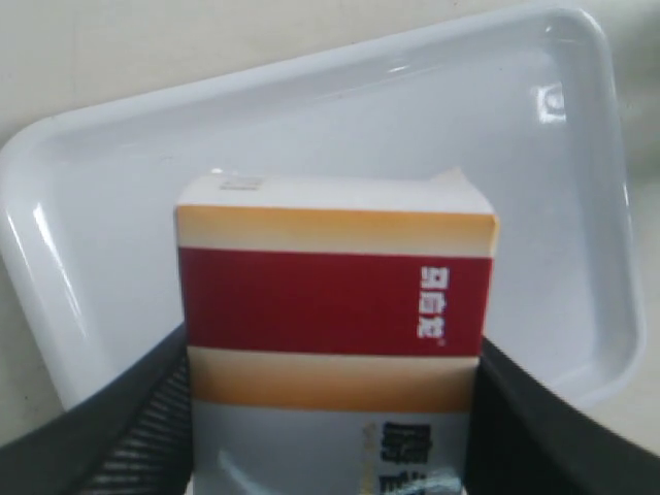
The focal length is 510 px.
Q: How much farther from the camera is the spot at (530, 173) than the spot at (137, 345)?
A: Approx. 3.6 cm.
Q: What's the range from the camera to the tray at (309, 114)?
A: Approx. 21.0 cm.
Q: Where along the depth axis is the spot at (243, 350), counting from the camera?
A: Approx. 9.9 cm.
